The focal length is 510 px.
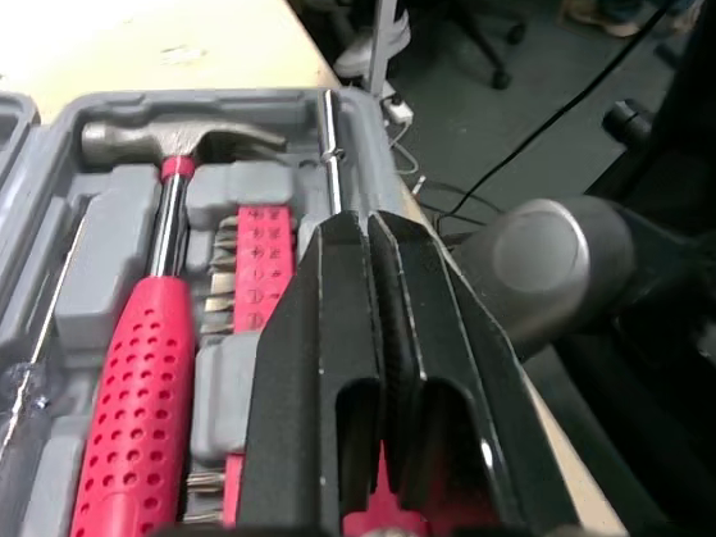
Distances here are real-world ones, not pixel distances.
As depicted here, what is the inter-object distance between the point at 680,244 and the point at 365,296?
1.141 feet

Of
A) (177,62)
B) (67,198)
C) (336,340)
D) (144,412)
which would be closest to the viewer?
(336,340)

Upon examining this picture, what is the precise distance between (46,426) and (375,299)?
3.95 inches

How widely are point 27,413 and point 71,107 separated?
109mm

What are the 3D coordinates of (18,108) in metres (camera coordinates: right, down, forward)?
(-0.121, -0.057, 0.170)

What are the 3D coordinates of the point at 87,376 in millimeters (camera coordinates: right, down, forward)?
(-73, 29, 132)

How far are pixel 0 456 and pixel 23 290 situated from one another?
42mm

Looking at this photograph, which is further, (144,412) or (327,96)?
(327,96)

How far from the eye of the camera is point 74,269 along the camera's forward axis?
0.14 m

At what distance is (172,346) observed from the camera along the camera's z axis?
4.86 inches

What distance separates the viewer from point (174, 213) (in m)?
0.15

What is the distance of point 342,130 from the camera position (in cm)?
18.5

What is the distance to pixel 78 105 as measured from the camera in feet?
0.56

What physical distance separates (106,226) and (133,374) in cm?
5.2

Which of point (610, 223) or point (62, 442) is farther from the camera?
point (610, 223)

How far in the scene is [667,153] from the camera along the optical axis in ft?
1.53

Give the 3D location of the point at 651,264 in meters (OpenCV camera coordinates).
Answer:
(0.188, -0.003, 0.326)

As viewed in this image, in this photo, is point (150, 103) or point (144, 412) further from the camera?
point (150, 103)

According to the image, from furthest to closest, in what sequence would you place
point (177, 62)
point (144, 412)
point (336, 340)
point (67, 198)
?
point (177, 62) → point (67, 198) → point (144, 412) → point (336, 340)

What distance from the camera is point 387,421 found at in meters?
0.07

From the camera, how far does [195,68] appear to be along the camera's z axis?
258mm

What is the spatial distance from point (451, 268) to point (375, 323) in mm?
17

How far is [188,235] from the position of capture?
0.16 meters
